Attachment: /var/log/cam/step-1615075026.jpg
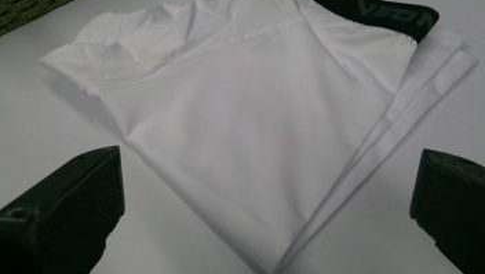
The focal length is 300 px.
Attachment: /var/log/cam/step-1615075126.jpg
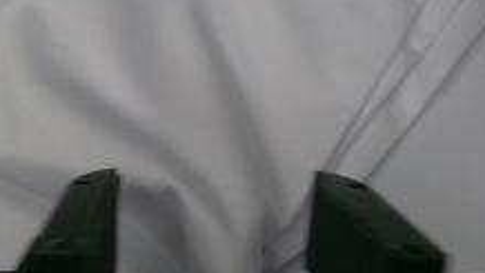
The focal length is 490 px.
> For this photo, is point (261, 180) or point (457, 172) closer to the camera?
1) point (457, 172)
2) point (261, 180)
2)
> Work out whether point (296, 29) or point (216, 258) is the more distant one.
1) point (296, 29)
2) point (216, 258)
1)
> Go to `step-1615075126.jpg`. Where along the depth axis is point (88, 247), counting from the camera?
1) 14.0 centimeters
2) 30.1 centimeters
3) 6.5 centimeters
3)
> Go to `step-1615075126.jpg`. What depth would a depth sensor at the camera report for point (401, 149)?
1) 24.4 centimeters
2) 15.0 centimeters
2)
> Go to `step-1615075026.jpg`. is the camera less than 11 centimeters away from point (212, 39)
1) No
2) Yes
1)
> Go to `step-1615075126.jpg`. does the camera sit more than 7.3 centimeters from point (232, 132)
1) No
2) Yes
2)
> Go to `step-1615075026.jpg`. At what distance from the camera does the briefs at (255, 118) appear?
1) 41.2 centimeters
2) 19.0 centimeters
2)
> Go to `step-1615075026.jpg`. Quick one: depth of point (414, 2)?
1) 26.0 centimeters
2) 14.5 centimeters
1)
